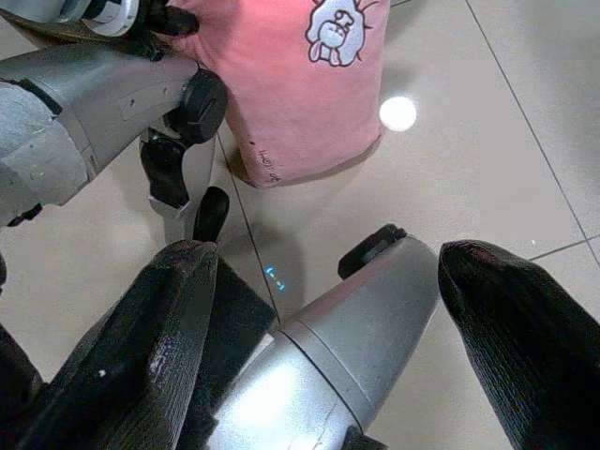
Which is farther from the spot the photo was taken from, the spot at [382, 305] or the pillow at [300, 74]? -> My answer is the pillow at [300, 74].
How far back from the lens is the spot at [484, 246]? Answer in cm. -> Estimated at 8.9 cm.
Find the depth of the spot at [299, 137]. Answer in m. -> Around 0.521 m.
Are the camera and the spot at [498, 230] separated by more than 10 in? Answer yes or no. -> yes
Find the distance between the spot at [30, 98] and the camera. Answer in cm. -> The spot at [30, 98] sits about 24.7 cm away.
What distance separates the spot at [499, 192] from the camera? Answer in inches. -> Roughly 26.8 in from the viewpoint.
